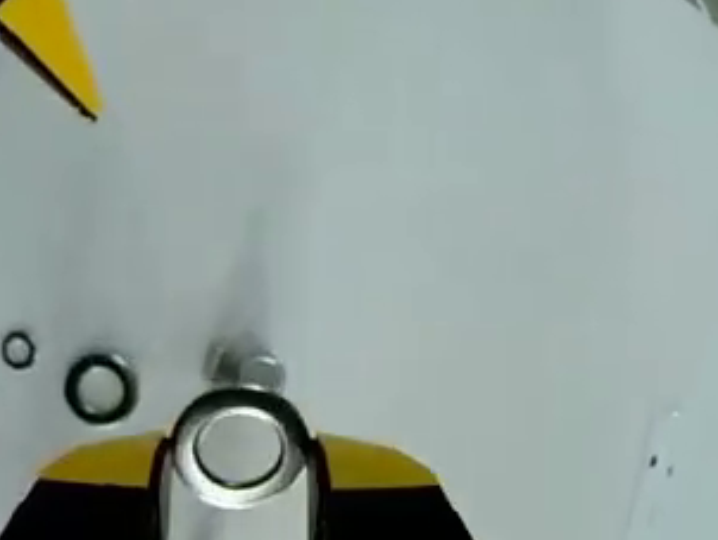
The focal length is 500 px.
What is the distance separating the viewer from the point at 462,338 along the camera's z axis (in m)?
0.279

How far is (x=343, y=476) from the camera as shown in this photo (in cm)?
9.3

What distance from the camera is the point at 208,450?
22.4 centimetres

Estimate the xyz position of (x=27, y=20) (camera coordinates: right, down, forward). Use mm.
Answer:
(-89, -70, 105)

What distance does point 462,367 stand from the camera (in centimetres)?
27.7

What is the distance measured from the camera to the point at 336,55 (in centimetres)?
27.2

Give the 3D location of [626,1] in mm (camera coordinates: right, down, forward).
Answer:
(285, -244, 398)

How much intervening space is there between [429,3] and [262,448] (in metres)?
0.287

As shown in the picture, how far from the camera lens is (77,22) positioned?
0.721ft

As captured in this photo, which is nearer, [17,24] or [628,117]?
[17,24]

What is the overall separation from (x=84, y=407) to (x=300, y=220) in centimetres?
14.1

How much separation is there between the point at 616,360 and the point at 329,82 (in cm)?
27.0

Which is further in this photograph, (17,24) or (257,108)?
(257,108)

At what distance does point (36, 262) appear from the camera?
20.3 centimetres

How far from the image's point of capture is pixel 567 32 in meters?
0.350

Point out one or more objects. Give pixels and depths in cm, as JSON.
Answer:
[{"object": "large washer", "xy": [243, 448], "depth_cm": 23.0}]

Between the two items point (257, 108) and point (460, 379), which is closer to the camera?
point (257, 108)

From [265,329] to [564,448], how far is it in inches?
8.46
